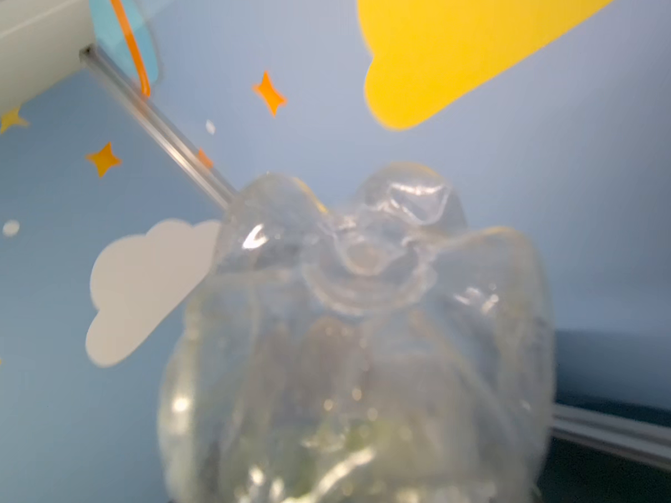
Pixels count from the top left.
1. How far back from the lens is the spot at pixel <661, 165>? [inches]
9.8 inches
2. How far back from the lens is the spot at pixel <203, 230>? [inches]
29.5 inches
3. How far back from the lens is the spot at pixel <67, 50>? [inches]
24.4 inches
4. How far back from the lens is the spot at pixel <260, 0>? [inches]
13.7 inches
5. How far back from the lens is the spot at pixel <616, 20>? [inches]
8.1 inches
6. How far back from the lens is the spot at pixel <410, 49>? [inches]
11.6 inches
